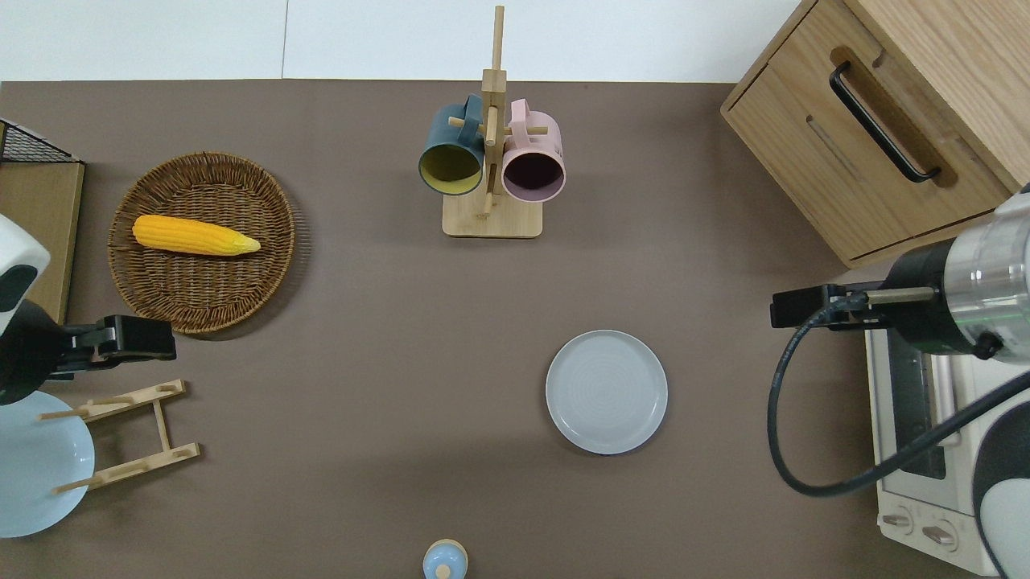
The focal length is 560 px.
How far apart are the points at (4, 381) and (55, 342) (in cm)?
3.8
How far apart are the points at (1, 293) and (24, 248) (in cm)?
2.8
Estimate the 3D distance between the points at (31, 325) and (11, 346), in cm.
2.3
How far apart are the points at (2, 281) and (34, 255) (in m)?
0.020
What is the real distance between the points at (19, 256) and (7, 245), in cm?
0.8
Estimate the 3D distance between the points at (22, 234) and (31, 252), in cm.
1.3
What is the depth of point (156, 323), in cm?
43.5
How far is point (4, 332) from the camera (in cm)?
33.7
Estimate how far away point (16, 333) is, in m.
0.346
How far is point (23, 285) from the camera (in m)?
0.322
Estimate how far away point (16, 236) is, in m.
0.316
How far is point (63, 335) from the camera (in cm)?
38.3
